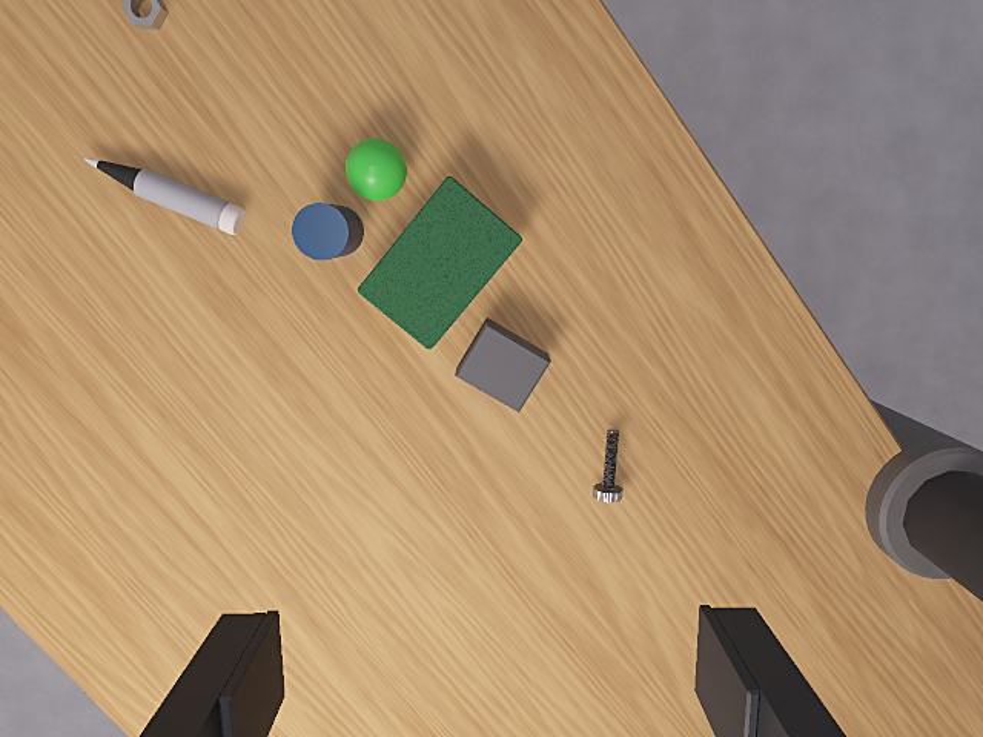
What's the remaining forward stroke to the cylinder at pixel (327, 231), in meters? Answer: roughly 0.26 m
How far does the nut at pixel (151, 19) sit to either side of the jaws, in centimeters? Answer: left 19 cm
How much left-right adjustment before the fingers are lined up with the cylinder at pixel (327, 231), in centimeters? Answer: left 9 cm
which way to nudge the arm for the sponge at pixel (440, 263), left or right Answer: left
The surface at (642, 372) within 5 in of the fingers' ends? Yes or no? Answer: no
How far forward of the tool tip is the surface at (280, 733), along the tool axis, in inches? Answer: roughly 12 in
